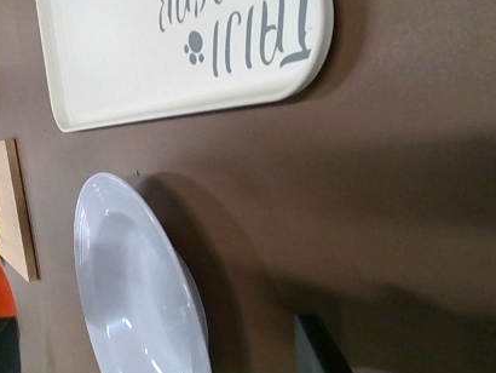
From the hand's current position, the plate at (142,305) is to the left.
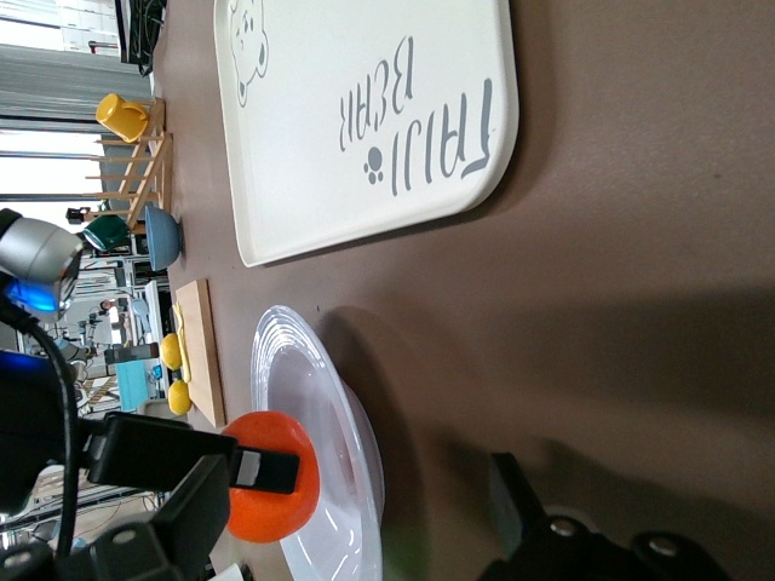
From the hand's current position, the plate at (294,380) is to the left.
